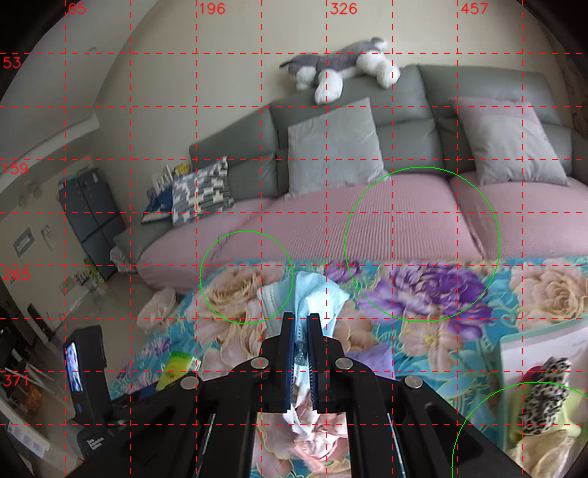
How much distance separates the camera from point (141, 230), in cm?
117.3 cm
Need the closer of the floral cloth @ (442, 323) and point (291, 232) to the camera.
The floral cloth @ (442, 323)
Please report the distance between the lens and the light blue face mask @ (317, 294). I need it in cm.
13.7 cm
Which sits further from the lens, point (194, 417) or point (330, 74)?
Point (330, 74)
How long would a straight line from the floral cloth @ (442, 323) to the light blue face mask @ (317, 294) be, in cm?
21.3 cm
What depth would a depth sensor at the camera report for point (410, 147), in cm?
71.9 cm
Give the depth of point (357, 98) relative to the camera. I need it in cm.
76.2 cm
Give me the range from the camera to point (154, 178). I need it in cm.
173.2 cm
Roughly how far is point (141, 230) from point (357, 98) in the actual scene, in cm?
141.1 cm
